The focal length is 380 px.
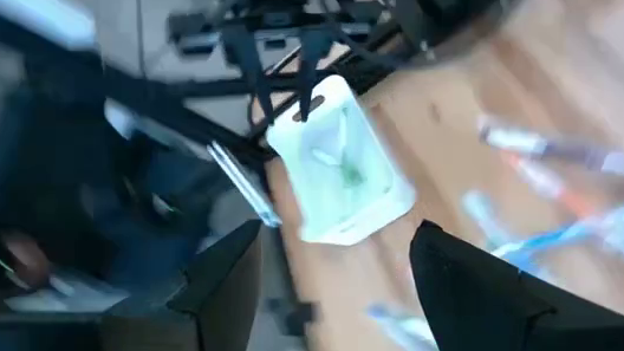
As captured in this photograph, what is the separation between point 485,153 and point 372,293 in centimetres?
21.1

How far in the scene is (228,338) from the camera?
0.07m

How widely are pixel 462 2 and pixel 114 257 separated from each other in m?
1.36

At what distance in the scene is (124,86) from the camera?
0.44 m

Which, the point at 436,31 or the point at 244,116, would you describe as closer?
the point at 436,31

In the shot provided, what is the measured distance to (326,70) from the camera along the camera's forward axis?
55.7cm

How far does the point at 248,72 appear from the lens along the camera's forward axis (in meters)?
0.32

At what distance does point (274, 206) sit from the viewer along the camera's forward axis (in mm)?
608

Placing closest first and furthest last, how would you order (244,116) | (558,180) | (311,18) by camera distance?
(311,18) < (558,180) < (244,116)

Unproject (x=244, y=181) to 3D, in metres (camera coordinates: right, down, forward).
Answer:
(-0.103, 0.009, 0.578)

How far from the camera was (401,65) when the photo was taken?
54.4 cm

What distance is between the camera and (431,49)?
52.0cm

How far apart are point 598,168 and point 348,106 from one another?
284 millimetres

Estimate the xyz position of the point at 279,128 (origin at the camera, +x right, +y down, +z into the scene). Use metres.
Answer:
(-0.047, -0.068, 0.550)

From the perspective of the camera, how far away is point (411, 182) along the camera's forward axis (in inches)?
19.02

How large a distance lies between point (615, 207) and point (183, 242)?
1.10 meters

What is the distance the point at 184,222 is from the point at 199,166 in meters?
0.12

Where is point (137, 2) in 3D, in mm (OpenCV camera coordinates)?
(-1526, -1509, 3276)

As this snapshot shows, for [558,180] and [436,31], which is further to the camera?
[436,31]

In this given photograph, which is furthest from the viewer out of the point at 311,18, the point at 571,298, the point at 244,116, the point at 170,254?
the point at 170,254

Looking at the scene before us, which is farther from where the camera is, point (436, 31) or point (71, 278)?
point (71, 278)

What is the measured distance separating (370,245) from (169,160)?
1.02m

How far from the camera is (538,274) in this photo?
1.236 feet
